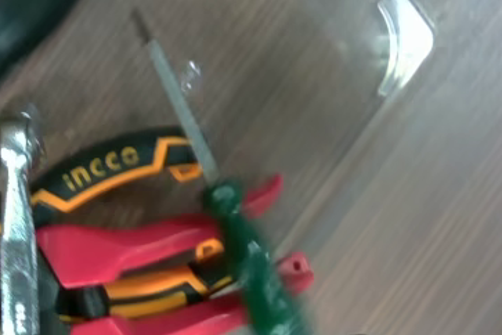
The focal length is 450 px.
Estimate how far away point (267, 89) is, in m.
0.178
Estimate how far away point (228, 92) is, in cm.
17.4
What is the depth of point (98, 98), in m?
0.161
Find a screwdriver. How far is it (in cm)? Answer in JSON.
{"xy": [278, 323], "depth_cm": 13.6}
